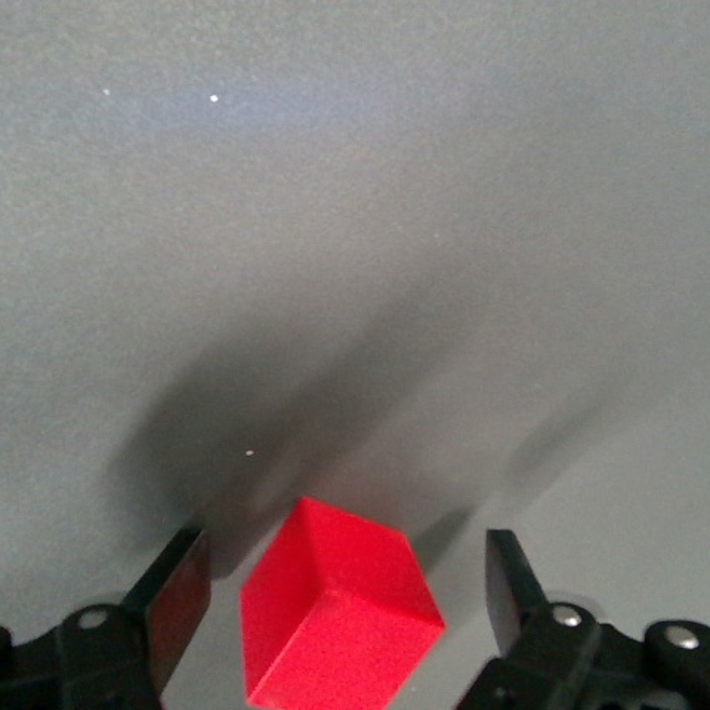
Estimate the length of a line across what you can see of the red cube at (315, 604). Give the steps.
Physical size ~ 4.9 cm
Edges: (241, 604), (434, 604)
Size in pixels = 434 - 241 = 193 px
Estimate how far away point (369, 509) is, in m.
0.158
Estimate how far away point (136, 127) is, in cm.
11.1
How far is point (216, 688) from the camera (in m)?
0.165
